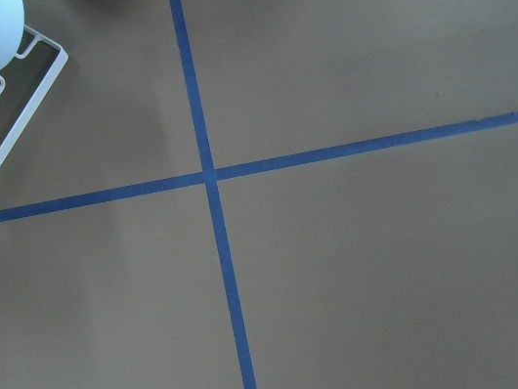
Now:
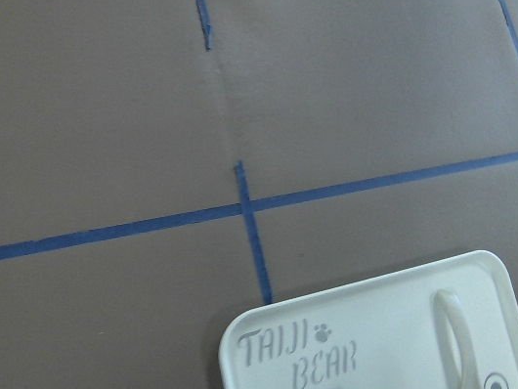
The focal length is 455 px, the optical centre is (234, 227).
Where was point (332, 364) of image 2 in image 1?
out of view
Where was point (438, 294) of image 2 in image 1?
out of view
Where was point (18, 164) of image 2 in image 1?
[459, 65]
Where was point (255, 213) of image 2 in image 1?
out of view
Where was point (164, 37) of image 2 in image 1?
out of view
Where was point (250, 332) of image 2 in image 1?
out of view
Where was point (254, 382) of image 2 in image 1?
out of view
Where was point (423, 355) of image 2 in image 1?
out of view
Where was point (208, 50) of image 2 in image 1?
out of view
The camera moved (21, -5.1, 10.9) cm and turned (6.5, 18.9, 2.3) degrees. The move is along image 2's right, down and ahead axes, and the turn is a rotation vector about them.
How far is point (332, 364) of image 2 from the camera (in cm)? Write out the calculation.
Same point in image 1: out of view, so can't triangulate
Estimated depth ≈ 38.7 cm
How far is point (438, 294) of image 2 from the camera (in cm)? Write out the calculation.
Same point in image 1: out of view, so can't triangulate
Estimated depth ≈ 43.8 cm
